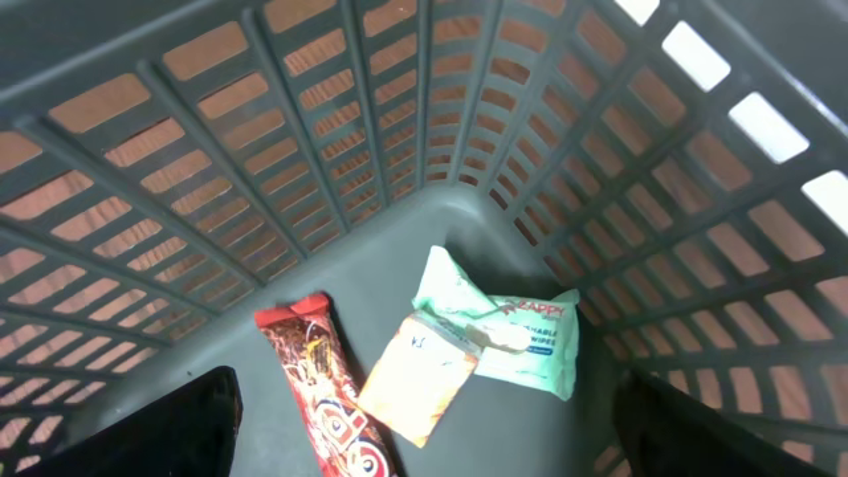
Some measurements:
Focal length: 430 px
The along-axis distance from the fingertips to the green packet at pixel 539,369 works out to 15.3 centimetres.
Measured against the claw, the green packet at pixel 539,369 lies right.
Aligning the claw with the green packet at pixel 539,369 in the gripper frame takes 7.7 centimetres to the right and 13.6 centimetres down.
